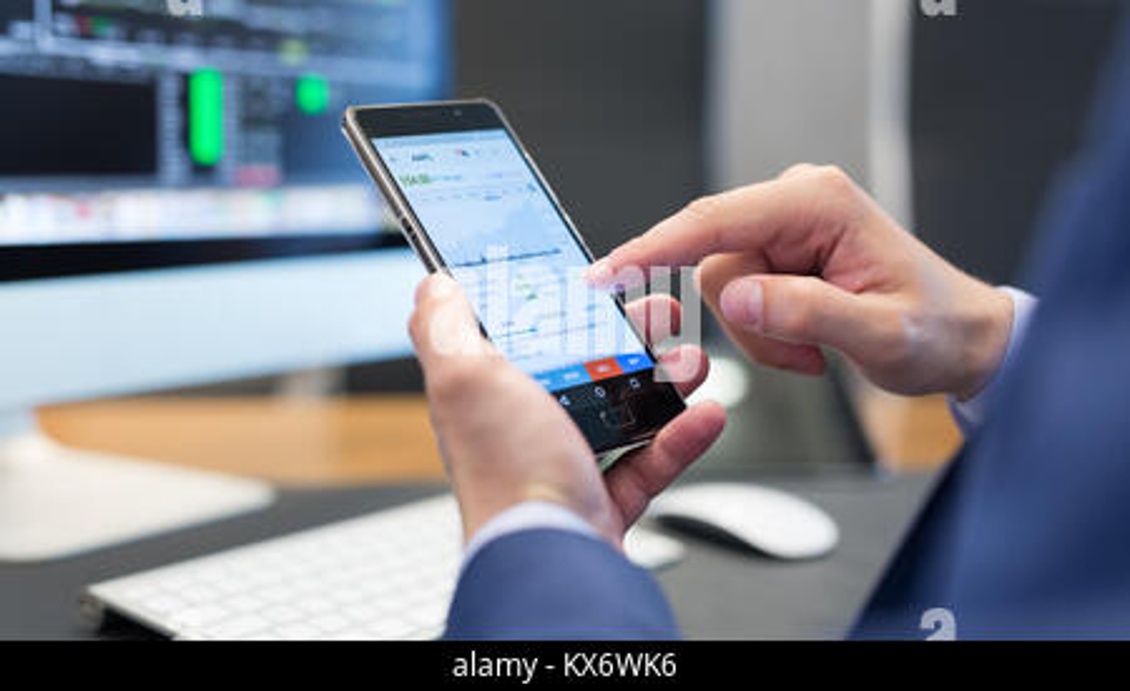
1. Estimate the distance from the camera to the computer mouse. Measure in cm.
Roughly 80.6 centimetres.
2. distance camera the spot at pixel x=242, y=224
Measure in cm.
Roughly 85.2 centimetres.
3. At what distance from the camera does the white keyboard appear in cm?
Roughly 70.8 centimetres.
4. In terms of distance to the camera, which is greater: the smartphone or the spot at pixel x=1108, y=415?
The smartphone.
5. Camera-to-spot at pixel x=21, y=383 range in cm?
Roughly 78.3 centimetres.
